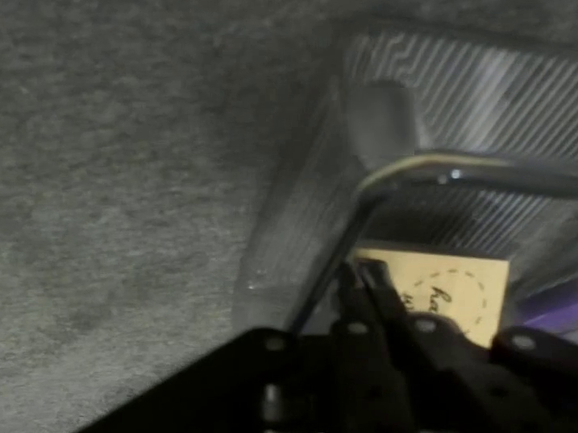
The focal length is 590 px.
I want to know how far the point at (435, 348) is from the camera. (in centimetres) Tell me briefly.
The point at (435, 348) sits about 12.1 centimetres away.
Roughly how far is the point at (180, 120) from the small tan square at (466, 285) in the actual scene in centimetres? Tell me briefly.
Around 10.0 centimetres.
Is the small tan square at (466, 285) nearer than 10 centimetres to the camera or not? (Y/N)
N.
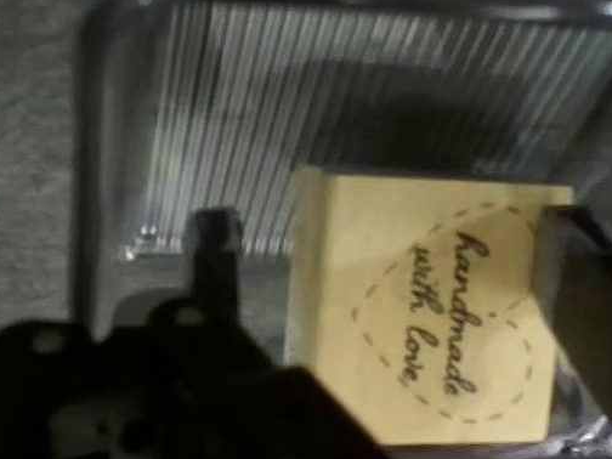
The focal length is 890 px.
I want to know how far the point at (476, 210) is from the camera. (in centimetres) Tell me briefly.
The point at (476, 210) sits about 16.1 centimetres away.
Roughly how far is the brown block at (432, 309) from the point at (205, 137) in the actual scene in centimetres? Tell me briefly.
Around 5.3 centimetres.
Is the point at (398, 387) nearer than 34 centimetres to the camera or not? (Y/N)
Y.
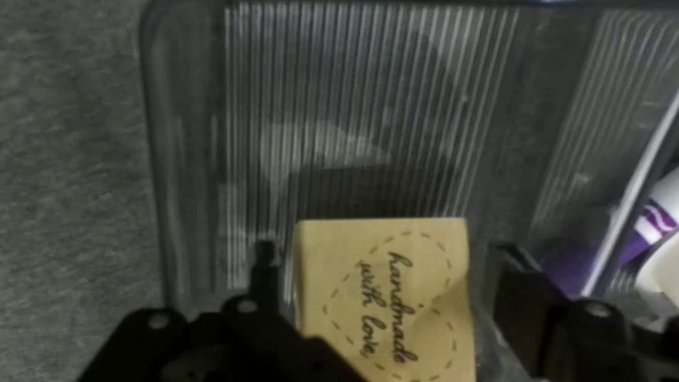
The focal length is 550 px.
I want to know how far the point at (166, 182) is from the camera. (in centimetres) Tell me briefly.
The point at (166, 182) sits about 16.3 centimetres away.
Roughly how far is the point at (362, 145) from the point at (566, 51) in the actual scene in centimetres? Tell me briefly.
Around 6.5 centimetres.
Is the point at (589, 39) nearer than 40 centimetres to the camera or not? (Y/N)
Y.
